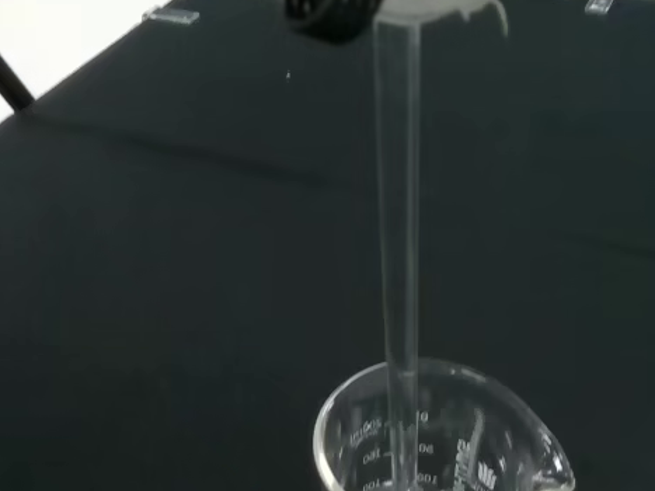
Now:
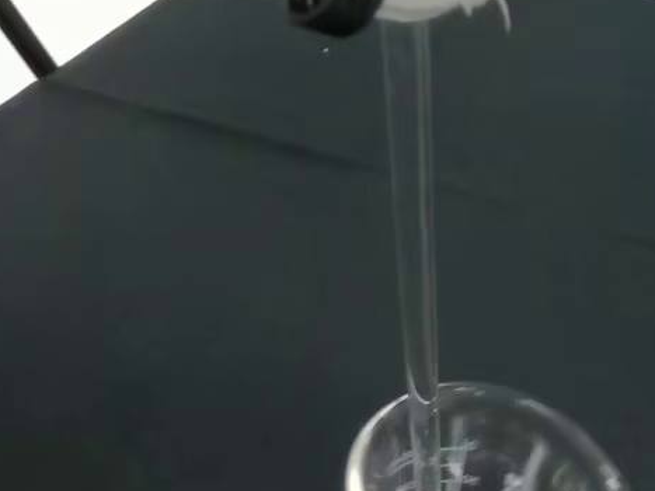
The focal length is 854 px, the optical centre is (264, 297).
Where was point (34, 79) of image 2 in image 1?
[11, 112]
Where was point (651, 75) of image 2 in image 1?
[592, 84]
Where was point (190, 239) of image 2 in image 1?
[167, 253]
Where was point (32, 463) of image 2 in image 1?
[29, 463]
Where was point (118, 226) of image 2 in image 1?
[100, 244]
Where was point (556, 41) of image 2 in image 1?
[503, 57]
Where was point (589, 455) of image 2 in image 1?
[523, 415]
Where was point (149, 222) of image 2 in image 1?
[129, 239]
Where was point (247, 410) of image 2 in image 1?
[227, 405]
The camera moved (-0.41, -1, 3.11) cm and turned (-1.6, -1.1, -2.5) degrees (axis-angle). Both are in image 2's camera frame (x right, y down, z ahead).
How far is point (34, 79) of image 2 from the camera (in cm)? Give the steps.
In image 1: (11, 112)
Lens distortion: small
With the camera's turn undone = (11, 112) rotated by (1.6, 1.1, 2.5) degrees = (36, 77)
Disparity in x = 36 - 34 = 2 px, too small to triangulate
Depth ≈ 61.1 cm
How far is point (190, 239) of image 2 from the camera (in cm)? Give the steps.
In image 1: (167, 253)
Lens distortion: small
With the camera's turn undone = (167, 253) rotated by (1.6, 1.1, 2.5) degrees = (186, 225)
Disparity in y = 225 - 239 = -14 px
Pixels from centre = 225 - 297 = -72 px
Depth = (focal length · move down - pixels from centre · move ahead) / disparity = (854 · (-1) - (-72) · 3.11) / (-14) = (-854 - (-223.92)) / (-14) = -630.08 / (-14) = 45.0 cm
